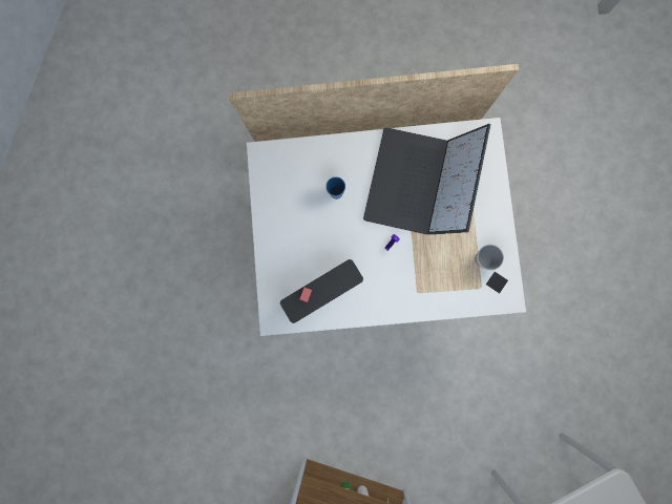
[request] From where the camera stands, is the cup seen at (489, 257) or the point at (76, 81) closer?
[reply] cup seen at (489, 257)
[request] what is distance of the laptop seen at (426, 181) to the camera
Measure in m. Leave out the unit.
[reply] 1.51
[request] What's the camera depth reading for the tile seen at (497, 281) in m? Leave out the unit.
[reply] 1.48
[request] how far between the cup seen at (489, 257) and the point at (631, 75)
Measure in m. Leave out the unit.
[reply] 1.60
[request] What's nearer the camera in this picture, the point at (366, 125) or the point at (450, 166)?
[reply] point at (450, 166)
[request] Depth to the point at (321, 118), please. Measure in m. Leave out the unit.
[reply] 1.61
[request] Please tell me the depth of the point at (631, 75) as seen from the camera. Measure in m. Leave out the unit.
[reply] 2.25
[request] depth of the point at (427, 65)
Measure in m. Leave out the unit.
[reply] 2.29
